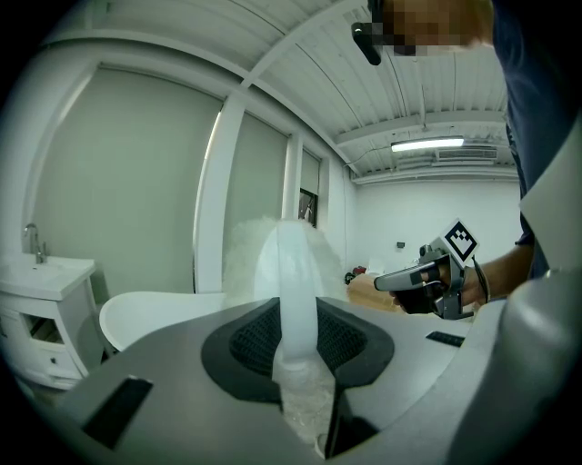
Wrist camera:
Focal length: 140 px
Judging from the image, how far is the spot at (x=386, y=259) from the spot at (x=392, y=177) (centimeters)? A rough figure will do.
Straight line: 181 cm.
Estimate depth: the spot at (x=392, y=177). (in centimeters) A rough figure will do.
Estimated at 247 cm.
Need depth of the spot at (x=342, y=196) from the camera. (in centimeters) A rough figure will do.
I'd say 263 cm.
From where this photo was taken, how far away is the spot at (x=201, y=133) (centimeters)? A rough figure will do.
94 cm.
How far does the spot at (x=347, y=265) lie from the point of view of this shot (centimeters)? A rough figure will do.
It's about 299 cm away.
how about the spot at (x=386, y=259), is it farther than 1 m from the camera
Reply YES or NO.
YES.
